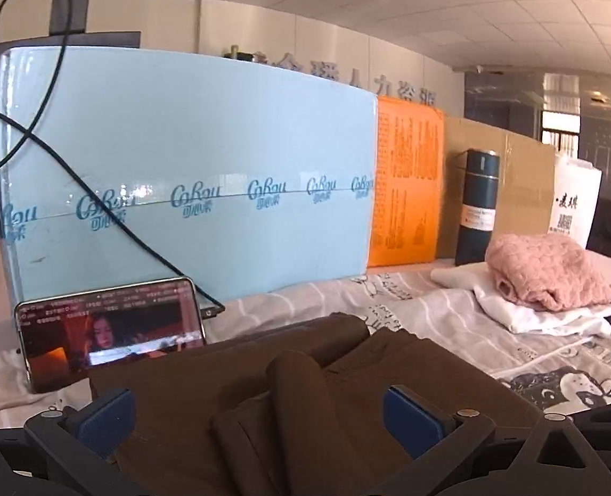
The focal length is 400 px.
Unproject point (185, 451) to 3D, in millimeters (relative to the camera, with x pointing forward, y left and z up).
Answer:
(197, 67, -115)

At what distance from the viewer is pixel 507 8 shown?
3.13 metres

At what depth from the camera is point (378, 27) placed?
456.9cm

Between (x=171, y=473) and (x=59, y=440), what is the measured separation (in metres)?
0.14

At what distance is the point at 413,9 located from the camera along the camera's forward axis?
3763 mm

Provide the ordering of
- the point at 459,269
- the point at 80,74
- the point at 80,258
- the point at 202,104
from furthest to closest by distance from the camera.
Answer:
the point at 459,269 > the point at 202,104 > the point at 80,258 > the point at 80,74

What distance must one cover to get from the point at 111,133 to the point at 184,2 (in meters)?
4.35

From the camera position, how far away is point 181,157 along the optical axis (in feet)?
1.14

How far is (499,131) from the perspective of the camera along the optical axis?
2.515ft

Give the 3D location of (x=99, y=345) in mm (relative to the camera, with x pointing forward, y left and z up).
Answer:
(285, 167, -77)

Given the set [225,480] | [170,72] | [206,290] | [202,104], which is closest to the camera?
[225,480]

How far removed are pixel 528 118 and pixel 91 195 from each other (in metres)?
6.71

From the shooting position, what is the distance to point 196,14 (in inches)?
146.17

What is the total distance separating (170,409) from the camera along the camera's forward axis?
225 millimetres

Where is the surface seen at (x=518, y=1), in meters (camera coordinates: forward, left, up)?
(2.901, -2.100, 2.422)

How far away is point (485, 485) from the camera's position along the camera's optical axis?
57 mm

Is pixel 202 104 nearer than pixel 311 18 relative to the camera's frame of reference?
Yes

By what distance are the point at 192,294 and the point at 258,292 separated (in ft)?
0.35

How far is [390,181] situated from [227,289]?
370mm

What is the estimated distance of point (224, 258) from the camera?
1.326 ft

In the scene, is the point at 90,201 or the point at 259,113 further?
the point at 259,113

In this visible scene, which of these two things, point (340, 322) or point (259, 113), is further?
point (259, 113)

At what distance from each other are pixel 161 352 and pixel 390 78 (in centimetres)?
576.4
